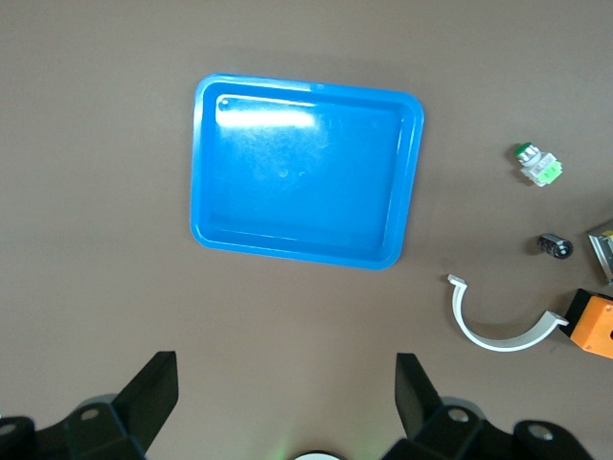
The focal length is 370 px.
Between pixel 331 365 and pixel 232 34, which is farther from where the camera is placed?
pixel 331 365

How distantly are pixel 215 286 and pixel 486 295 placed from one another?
0.45 m

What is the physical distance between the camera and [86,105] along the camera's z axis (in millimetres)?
579

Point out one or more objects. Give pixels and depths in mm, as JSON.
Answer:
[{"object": "blue tray", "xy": [305, 174], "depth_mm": 579}]

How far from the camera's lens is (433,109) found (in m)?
0.54

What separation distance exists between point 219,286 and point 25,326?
15.29 inches

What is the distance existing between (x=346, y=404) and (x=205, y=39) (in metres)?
0.65

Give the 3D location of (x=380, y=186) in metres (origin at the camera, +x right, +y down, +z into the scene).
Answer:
(0.110, -0.074, 0.574)

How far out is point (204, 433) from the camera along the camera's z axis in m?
0.71

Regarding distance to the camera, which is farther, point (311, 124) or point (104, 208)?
point (104, 208)

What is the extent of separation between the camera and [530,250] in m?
0.58

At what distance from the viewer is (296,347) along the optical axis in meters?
0.65

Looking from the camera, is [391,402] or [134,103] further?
[391,402]

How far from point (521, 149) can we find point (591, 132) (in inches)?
4.17

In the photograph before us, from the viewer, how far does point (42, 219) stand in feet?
2.07

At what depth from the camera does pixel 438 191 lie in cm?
57.0

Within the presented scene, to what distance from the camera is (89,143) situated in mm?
593

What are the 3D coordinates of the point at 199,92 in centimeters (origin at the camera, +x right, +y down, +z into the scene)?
(-15.9, -20.4, 53.4)
